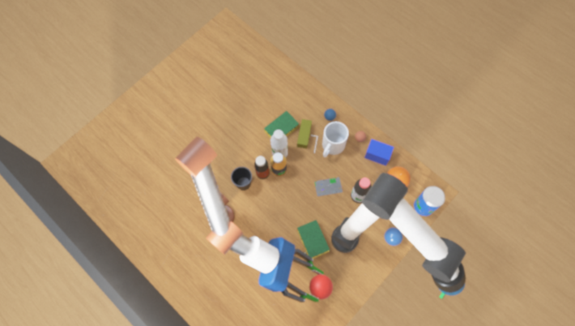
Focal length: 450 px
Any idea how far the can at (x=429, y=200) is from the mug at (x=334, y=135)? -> 0.40 m
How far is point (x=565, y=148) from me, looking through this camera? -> 2.40 m
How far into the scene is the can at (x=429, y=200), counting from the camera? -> 1.36 m
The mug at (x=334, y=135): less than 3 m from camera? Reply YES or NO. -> YES
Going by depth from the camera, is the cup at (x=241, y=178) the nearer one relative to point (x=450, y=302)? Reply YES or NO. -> YES
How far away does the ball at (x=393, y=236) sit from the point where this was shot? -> 1.39 m
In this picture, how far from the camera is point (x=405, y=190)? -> 0.91 m
